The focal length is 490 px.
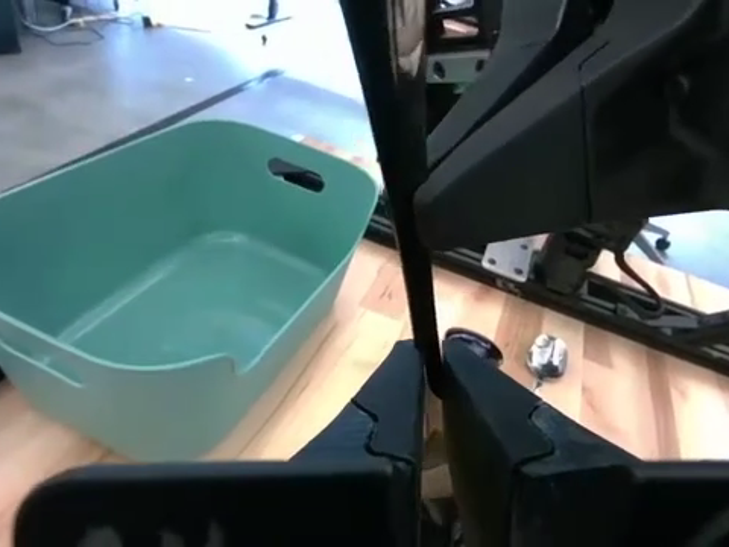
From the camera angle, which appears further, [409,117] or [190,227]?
[190,227]

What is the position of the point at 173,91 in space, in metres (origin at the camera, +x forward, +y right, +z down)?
(2.754, -1.047, -0.999)

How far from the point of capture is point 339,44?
12.984ft

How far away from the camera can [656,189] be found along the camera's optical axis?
0.10m

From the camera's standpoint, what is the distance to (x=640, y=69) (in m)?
0.08

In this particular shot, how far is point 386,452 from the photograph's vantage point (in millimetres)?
60

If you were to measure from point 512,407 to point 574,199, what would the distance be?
44 millimetres

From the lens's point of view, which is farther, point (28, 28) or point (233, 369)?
point (28, 28)

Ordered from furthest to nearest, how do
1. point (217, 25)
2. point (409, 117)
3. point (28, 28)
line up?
1. point (217, 25)
2. point (28, 28)
3. point (409, 117)

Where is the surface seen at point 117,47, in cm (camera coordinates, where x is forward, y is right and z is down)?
(309.5, -152.1, -139.2)

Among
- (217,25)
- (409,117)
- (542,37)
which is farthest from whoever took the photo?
(217,25)

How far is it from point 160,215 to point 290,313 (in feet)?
0.46

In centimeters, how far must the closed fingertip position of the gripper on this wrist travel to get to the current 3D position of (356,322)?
34.1

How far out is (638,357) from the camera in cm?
47.8

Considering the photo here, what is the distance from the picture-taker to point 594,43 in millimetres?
89

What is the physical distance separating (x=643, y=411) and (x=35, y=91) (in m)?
2.92

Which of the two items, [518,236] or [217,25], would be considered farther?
[217,25]

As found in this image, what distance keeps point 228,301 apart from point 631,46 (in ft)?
1.30

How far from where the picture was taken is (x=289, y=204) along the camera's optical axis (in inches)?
18.58

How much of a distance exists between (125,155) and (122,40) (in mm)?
3458

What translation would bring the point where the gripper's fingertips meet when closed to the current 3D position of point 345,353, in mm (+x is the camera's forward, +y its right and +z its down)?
(309, -31, 47)

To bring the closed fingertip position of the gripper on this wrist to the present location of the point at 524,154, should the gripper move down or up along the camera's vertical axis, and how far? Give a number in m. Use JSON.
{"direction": "up", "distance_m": 0.041}

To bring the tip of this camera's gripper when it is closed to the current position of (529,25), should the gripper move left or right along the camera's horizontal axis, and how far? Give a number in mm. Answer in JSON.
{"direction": "right", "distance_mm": 22}

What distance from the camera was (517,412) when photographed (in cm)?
7.0

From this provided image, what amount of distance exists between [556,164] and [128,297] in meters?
0.40

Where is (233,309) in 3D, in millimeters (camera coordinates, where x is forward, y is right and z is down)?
(432, -113, 31)

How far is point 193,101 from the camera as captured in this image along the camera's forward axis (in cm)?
269.9
